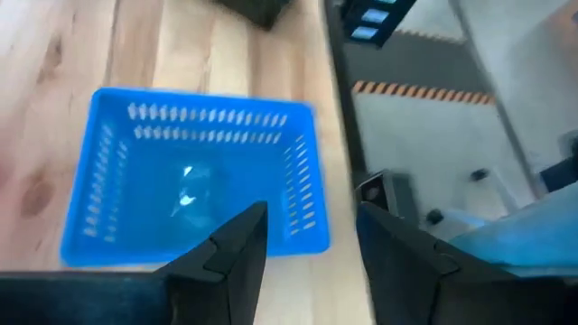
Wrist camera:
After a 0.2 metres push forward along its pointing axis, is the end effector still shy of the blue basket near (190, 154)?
no
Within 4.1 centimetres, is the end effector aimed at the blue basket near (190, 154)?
no
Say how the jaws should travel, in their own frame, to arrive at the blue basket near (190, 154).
left by 0.099 metres, down by 0.023 metres and forward by 0.146 metres
